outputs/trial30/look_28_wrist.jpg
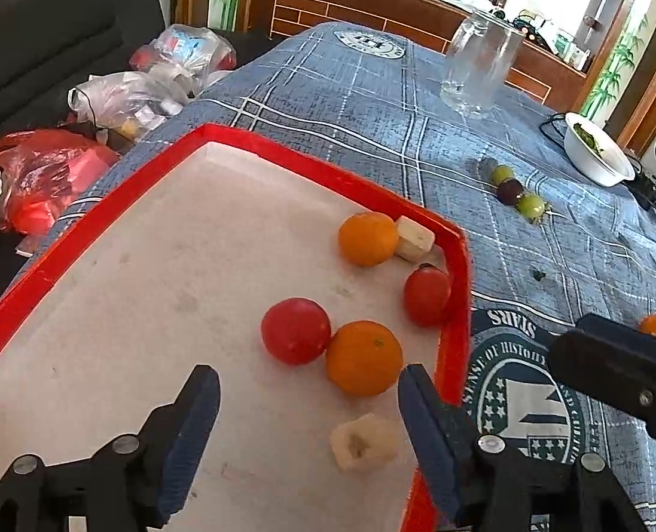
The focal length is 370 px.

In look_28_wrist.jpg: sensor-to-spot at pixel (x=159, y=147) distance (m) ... 0.241
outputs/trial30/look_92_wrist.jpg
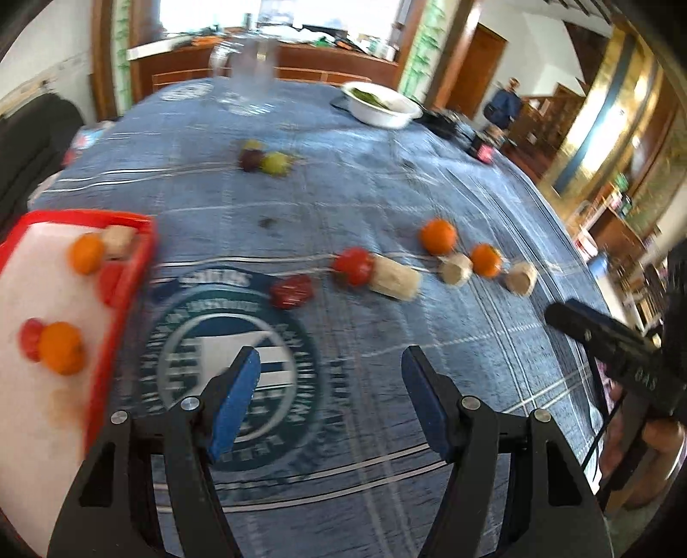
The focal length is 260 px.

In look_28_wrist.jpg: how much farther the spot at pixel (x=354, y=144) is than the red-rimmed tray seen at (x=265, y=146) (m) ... 0.077
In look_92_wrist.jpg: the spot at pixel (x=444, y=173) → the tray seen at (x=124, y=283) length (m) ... 0.418
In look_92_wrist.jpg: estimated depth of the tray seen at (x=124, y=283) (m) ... 0.129
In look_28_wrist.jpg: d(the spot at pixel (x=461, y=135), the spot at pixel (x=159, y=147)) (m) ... 0.283
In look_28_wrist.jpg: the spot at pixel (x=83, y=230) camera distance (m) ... 0.157
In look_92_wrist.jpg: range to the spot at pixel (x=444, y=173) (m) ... 0.359
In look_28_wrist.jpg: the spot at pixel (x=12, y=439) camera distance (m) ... 0.101
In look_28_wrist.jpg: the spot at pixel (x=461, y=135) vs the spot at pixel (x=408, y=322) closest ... spot at pixel (x=408, y=322)
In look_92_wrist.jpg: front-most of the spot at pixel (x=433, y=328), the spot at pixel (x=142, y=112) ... spot at pixel (x=433, y=328)
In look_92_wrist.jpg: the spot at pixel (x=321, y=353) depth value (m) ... 0.164
